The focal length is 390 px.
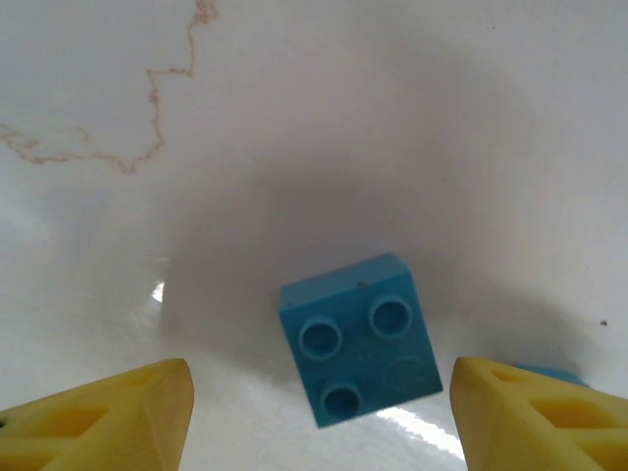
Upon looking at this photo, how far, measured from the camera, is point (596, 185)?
0.10m

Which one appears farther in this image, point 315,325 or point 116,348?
point 116,348

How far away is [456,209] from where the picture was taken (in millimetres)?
104

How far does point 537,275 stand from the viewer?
0.11 meters

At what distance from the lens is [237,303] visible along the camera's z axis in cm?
10.7

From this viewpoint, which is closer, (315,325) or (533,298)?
(315,325)

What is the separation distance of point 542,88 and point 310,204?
6.7 centimetres

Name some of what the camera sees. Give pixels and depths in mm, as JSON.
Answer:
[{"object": "table", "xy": [294, 118], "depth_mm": 99}, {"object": "small light-blue studded plastic brick", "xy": [358, 339], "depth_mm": 87}]

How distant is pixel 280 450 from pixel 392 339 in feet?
0.19

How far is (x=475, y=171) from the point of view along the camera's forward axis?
0.10 metres

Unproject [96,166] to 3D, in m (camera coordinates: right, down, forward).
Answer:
(-0.057, -0.018, 0.100)

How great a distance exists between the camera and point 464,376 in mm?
85

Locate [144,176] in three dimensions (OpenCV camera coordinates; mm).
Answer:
(-45, -15, 101)

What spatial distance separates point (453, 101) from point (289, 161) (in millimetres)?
45

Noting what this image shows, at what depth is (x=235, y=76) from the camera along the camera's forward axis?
0.10m

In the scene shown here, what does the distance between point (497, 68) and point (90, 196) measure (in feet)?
0.37

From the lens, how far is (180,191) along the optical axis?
10.2cm
